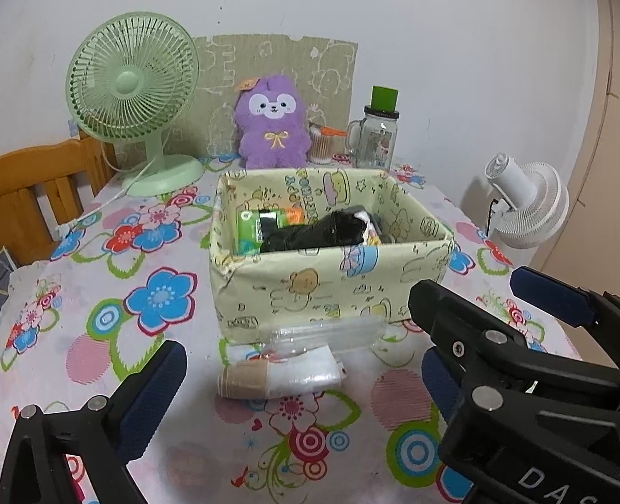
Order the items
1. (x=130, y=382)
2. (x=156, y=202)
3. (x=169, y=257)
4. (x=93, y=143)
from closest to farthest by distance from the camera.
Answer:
1. (x=130, y=382)
2. (x=169, y=257)
3. (x=156, y=202)
4. (x=93, y=143)

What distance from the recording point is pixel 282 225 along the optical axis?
0.981 ft

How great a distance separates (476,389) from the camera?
0.049 metres

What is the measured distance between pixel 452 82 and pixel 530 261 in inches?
39.02

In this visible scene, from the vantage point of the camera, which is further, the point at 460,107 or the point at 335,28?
the point at 460,107

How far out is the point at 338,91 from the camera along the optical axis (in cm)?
57.2

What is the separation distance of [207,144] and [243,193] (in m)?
0.373

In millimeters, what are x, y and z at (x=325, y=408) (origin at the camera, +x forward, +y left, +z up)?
(196, -13, -120)

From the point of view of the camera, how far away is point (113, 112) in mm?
306

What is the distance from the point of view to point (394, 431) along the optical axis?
181mm

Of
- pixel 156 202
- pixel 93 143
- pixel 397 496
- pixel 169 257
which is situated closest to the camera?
pixel 397 496

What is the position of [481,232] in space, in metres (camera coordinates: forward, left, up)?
(0.435, -0.302, 0.037)

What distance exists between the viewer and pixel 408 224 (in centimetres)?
27.6

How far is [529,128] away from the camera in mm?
699

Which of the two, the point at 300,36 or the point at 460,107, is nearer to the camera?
the point at 300,36

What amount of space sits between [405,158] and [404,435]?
2.237 feet

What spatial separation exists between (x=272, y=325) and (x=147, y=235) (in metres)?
0.252

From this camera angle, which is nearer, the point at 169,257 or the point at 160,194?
the point at 169,257

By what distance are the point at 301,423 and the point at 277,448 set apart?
0.027m

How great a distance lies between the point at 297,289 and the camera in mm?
195

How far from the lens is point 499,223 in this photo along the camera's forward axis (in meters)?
0.698

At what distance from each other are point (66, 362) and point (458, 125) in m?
0.939

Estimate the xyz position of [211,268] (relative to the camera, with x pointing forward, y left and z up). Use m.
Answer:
(0.177, 0.064, -0.011)
